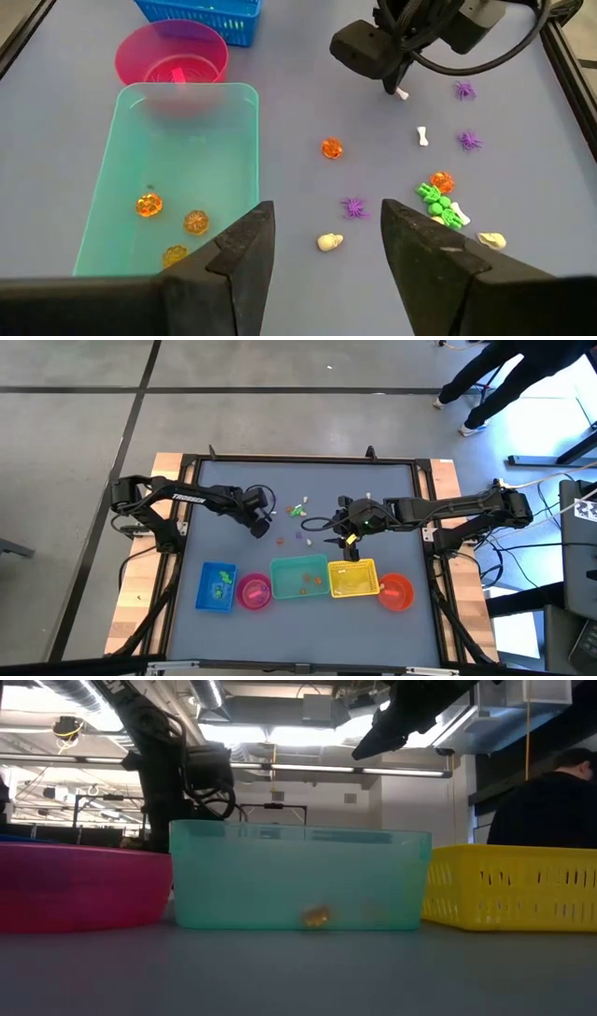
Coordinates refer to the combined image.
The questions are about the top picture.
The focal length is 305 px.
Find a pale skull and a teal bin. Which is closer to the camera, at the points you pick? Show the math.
Pale skull: pixel (328, 241), depth ≈ 28.3 cm
Teal bin: pixel (102, 177), depth ≈ 23.7 cm
Comparison: 23.7 < 28.3
Answer: teal bin
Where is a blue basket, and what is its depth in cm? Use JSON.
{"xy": [201, 17], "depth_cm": 36.2}
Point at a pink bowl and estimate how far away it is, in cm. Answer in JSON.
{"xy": [172, 61], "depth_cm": 38.0}
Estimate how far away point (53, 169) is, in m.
0.306
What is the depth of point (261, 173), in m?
0.325
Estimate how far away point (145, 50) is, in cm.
35.8
